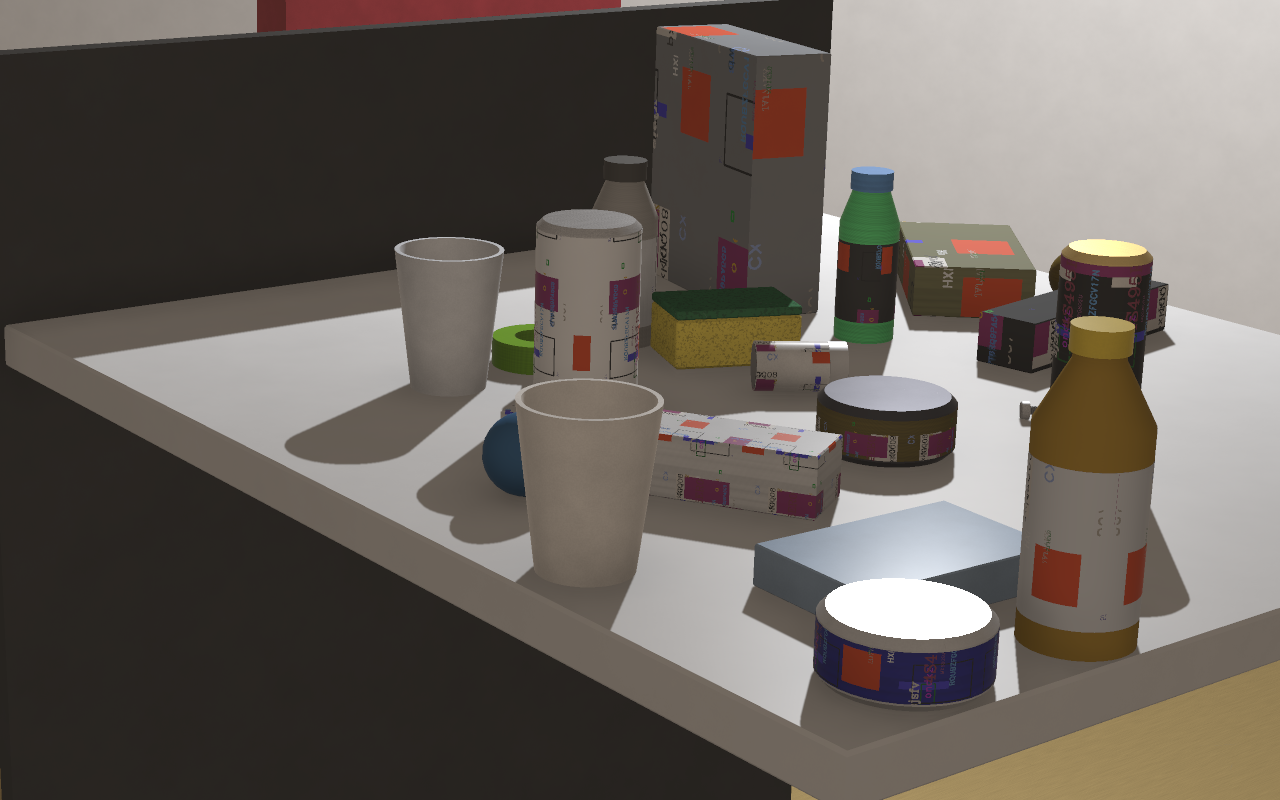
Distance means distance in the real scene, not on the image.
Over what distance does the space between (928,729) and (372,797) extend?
0.997m

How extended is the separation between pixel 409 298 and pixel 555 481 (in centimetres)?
35.7

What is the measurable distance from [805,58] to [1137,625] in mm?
673

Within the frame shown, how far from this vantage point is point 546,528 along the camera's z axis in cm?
121.9

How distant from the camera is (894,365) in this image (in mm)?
1650

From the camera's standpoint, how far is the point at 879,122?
4.557 meters

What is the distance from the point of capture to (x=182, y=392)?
1535 millimetres

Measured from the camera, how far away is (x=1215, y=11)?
4243 millimetres

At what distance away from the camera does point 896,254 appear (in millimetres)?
1696

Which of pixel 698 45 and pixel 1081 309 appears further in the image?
pixel 698 45

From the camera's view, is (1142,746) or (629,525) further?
(1142,746)

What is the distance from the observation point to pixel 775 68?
171.3 cm

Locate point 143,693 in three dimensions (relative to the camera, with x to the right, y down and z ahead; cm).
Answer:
(-37.6, 22.3, 182.4)

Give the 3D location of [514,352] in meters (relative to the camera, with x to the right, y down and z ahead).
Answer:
(-0.083, -0.032, 1.598)

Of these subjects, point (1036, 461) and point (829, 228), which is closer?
point (1036, 461)

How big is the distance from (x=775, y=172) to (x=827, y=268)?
0.204 m

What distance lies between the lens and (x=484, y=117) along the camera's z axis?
6.212 feet
